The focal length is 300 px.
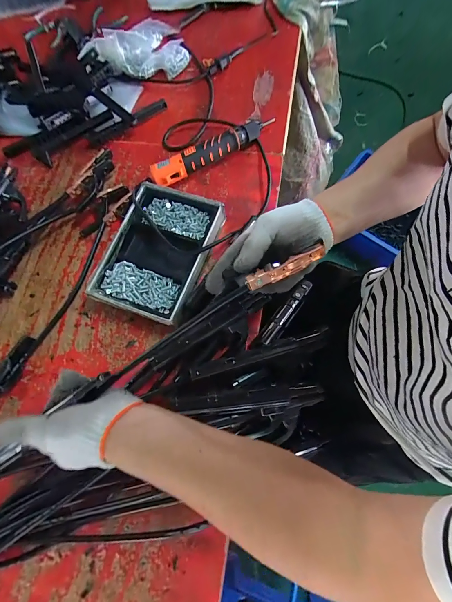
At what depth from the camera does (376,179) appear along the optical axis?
0.401 metres

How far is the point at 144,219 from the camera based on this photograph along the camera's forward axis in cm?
53.3

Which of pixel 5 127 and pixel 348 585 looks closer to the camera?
pixel 348 585

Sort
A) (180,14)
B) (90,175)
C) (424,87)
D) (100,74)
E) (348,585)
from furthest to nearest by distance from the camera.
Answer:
1. (424,87)
2. (180,14)
3. (100,74)
4. (90,175)
5. (348,585)

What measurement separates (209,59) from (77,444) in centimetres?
82.8

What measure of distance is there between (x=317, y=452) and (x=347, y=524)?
0.213m

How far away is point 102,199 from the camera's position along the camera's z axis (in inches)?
22.11

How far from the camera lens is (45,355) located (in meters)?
0.500

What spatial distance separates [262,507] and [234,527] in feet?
0.097

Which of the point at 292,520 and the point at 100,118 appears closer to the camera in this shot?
the point at 292,520

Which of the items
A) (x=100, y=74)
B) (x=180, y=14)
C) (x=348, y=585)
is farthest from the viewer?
(x=180, y=14)

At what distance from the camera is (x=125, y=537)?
390 millimetres

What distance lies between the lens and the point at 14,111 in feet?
2.044

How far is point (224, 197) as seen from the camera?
0.573 metres

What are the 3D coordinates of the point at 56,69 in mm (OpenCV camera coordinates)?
(-348, -477, 625)

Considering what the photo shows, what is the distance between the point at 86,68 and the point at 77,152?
0.571ft

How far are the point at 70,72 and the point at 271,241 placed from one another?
60.0 centimetres

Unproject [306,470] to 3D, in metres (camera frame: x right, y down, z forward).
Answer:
(0.077, 0.163, 0.293)

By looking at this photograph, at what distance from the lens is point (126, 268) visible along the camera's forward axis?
1.630 feet

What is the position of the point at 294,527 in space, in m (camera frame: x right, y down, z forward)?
(0.059, 0.194, 0.260)

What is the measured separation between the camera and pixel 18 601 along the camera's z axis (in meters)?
0.396

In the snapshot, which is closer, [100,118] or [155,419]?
[155,419]

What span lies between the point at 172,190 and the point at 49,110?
332 millimetres
